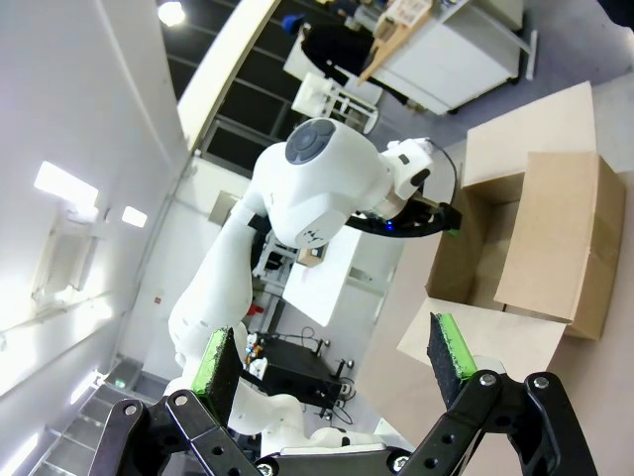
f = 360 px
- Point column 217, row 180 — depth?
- I'd say 507.7 cm.
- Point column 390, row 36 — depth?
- I'd say 243.3 cm.
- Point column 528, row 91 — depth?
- I'd say 195.7 cm.
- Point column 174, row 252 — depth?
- I'd say 498.3 cm.
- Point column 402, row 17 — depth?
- I'd say 201.5 cm.
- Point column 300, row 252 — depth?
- I'd say 212.6 cm.
